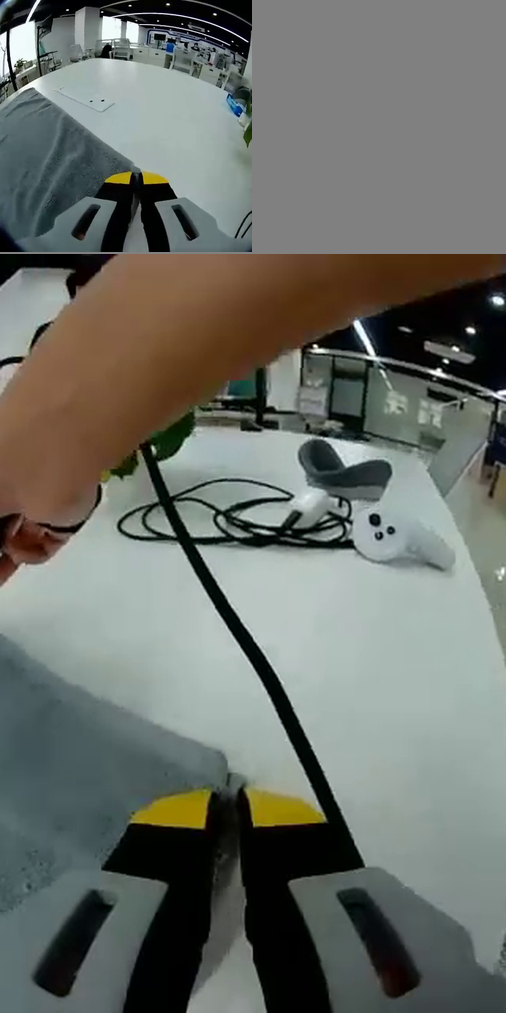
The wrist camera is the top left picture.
The nearer to the camera, of the surface at [170, 76] and the surface at [64, 55], is the surface at [170, 76].
The nearer to the camera, of the grey towel at [43, 157] and the white table at [180, 126], is the grey towel.
The nearer to the camera, of the surface at [195, 188] and the surface at [142, 113], is the surface at [195, 188].
The nearer to the camera, of the surface at [120, 35] and the surface at [193, 101], is the surface at [193, 101].
The Euclidean distance from the white table at [180, 126] to the grey towel at [43, 157] measures 12.0 inches.
Along the camera's viewing axis, the surface at [176, 104] is 12.1 inches out.
